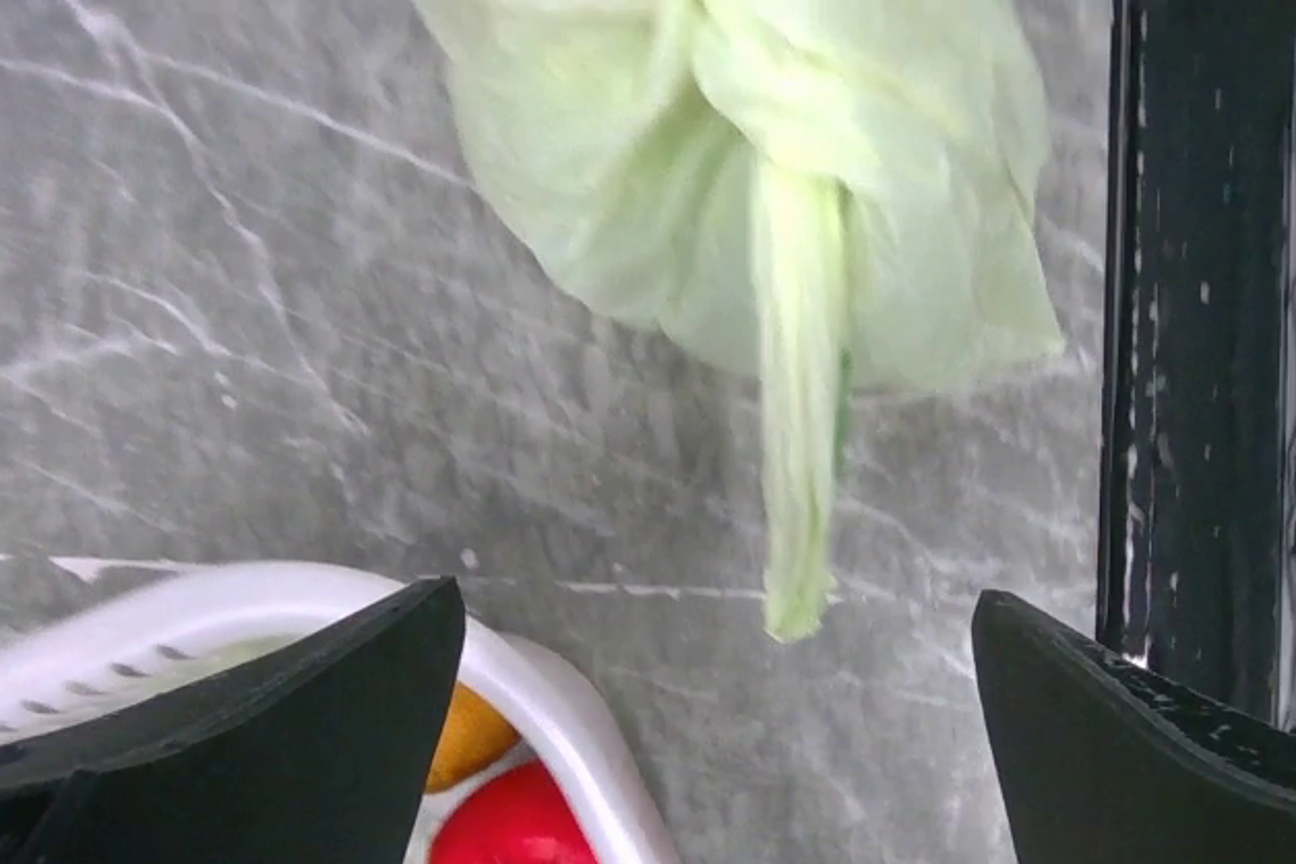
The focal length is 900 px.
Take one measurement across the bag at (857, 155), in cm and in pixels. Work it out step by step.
True size ≈ 16.4 cm
Edges: (613, 317), (1026, 45)
Size in pixels = √((1026 − 613)² + (317 − 45)²) = 495 px
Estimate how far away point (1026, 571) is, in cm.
36.0
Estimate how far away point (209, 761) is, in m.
0.081
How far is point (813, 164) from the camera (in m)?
0.236
